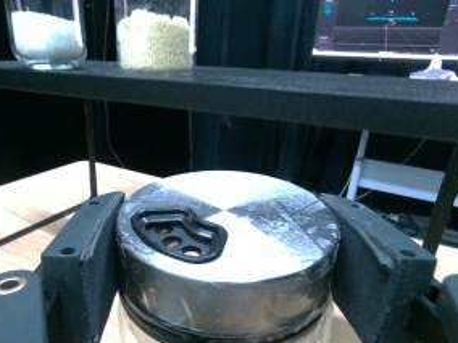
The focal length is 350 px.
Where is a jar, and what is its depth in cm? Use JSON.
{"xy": [155, 21], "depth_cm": 22.8}
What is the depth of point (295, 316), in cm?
6.4
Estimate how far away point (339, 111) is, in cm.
16.4
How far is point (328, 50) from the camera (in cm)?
166.1
